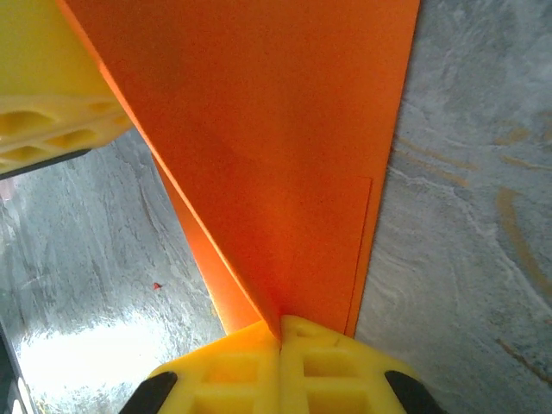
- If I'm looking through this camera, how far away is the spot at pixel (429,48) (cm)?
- I'd estimate 7.5 cm.
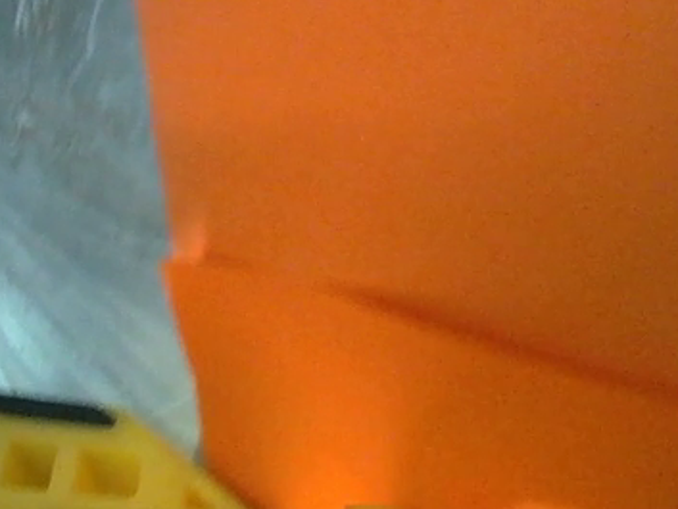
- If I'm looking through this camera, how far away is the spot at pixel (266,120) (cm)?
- I'd estimate 10.6 cm.
